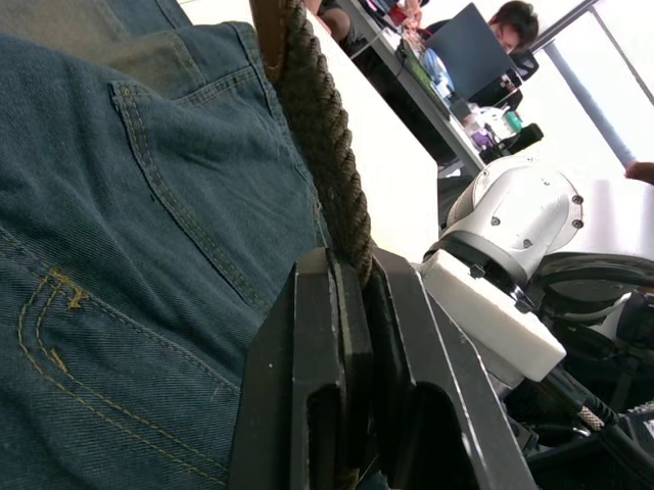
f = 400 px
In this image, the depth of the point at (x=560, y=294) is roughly 23.3 centimeters.
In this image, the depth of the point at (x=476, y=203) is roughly 19.9 centimeters.
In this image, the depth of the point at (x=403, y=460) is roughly 6.1 centimeters.
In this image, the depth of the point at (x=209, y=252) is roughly 23.5 centimeters.
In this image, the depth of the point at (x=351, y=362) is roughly 6.1 centimeters.
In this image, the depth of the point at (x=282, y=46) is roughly 7.2 centimeters.
